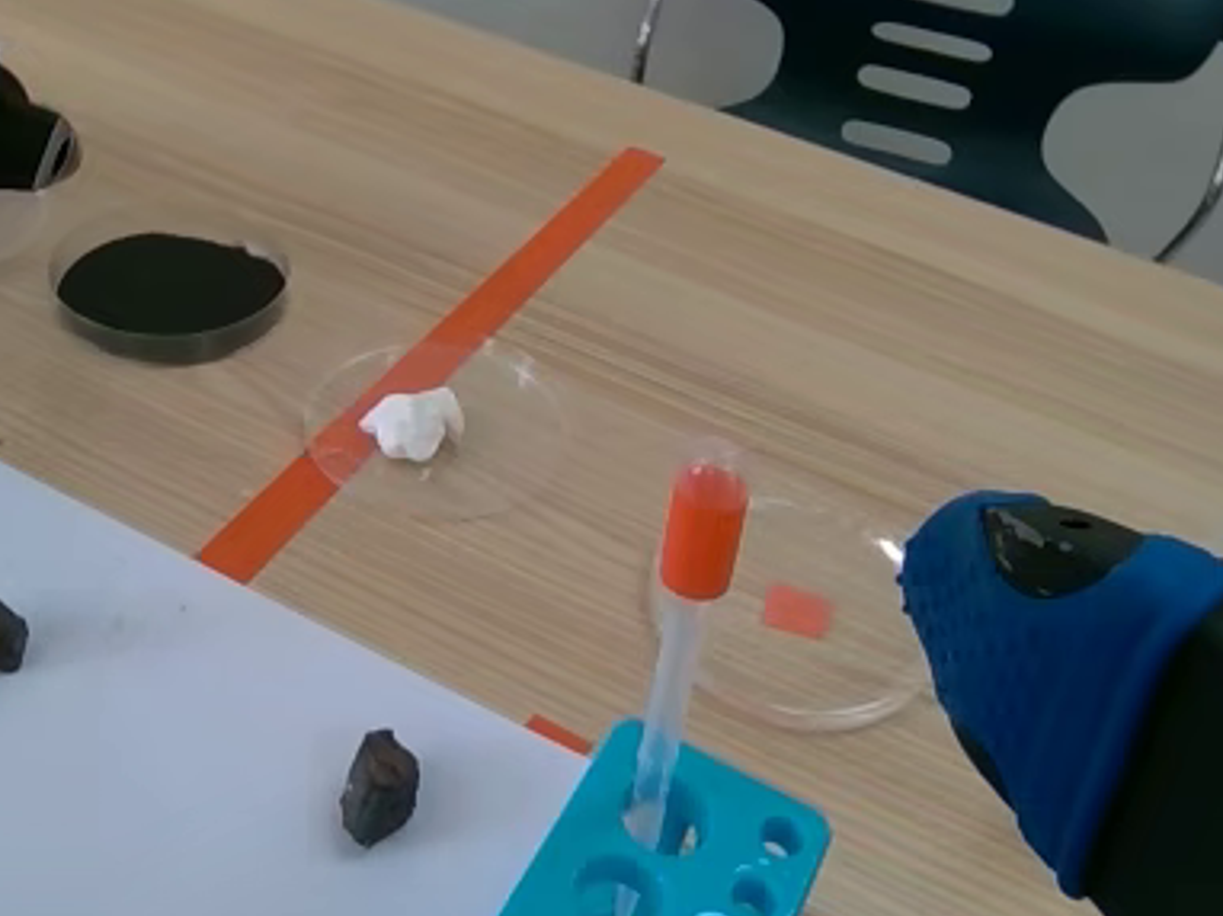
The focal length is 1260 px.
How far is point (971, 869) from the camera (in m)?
0.337
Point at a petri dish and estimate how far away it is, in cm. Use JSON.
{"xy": [504, 453], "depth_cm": 43.4}
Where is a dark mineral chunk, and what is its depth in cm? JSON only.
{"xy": [376, 805], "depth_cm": 31.2}
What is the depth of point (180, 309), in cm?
46.1
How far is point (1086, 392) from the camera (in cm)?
49.7
